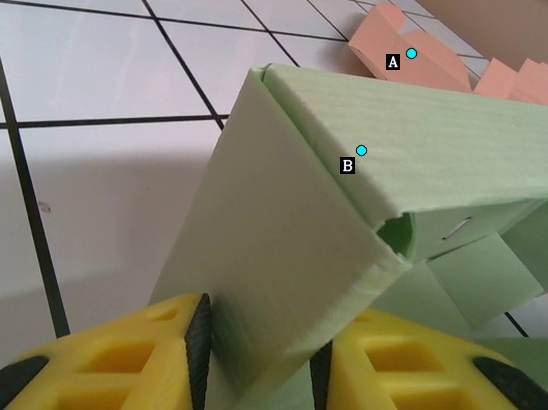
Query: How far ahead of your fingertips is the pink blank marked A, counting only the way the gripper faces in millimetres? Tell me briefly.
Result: Around 359 millimeters forward.
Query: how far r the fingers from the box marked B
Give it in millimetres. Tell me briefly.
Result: My estimate: 51 millimeters.
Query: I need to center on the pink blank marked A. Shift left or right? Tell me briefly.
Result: right
